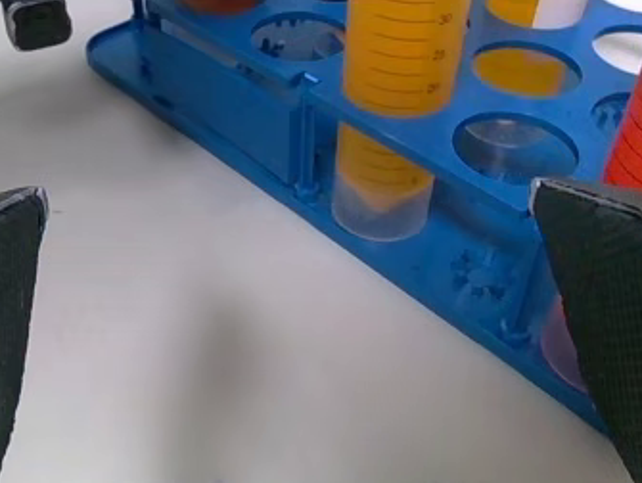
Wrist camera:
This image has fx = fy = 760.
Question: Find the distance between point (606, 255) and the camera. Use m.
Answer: 0.09

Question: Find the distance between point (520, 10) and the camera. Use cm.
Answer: 22

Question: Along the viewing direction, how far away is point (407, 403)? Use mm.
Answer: 178

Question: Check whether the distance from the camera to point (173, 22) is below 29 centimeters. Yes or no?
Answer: Yes

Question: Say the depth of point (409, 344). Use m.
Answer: 0.19

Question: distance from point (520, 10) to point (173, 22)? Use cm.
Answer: 10

